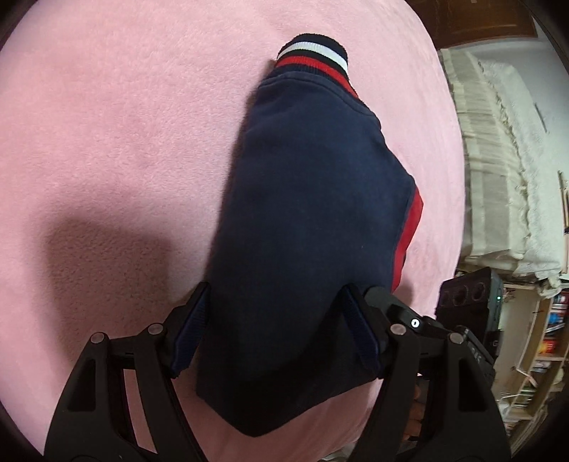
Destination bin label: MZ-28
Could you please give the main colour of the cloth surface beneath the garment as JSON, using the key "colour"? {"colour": "pink"}
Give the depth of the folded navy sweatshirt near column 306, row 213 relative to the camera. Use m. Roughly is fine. 0.11
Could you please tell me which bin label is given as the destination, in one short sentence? The destination bin label is MZ-28.
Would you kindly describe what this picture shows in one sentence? A black two-fingered gripper is positioned over a dark navy garment with red and white striped trim, lying on a pink cloth surface, with shelves and a pale cushion-like item in the background.
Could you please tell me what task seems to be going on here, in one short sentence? A gripper seems to be folding or handling a piece of clothing on a flat, cloth-covered surface.
